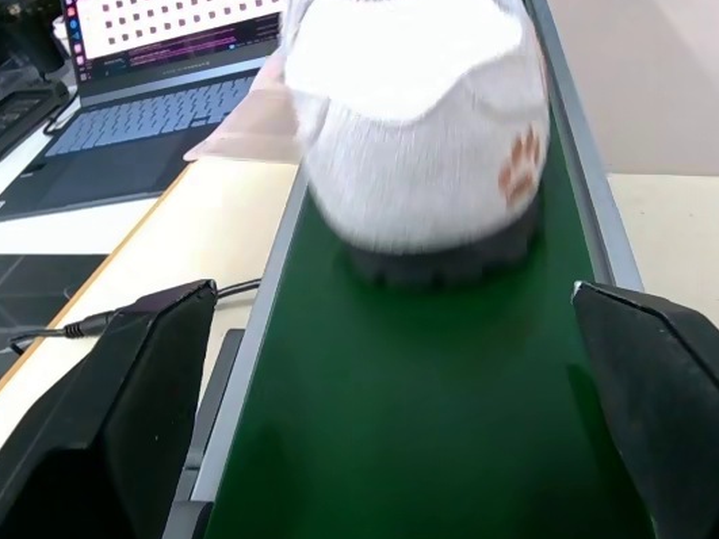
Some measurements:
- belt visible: yes
